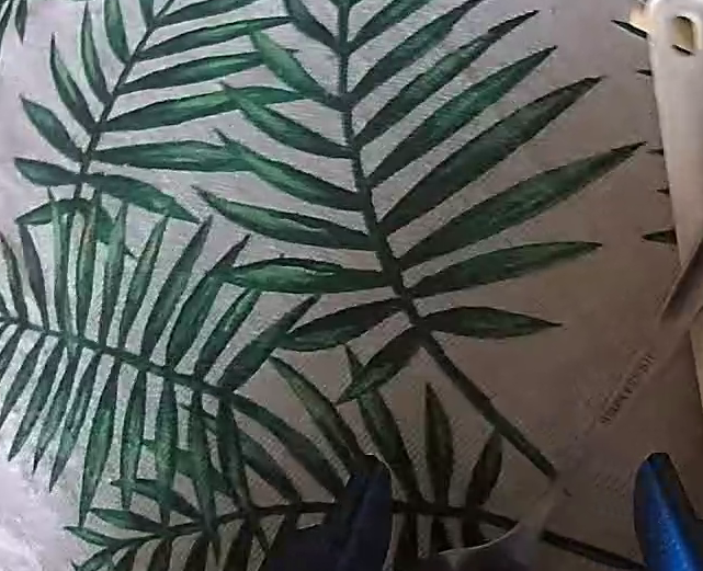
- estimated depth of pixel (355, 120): 15.2 centimeters
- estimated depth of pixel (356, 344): 14.0 centimeters
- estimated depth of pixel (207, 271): 15.3 centimeters
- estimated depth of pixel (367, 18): 15.6 centimeters
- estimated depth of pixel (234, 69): 16.3 centimeters
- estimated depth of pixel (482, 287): 13.6 centimeters
